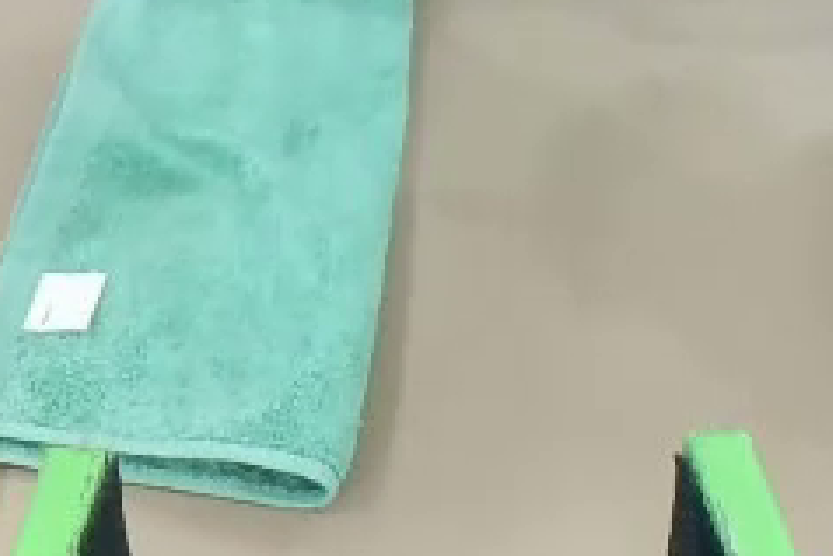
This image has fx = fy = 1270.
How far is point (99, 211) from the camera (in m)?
0.58
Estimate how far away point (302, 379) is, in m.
0.52
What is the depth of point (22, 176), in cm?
59.1
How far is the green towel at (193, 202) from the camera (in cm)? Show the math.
Real size: about 16.9 cm
Opposite edges: (29, 176), (385, 234)
Apparent size = sqrt((385 - 29)^2 + (234 - 176)^2) = 361 px
Depth = focal length * real size / apparent size = 1270 * 16.9 / 361 = 59.5 cm
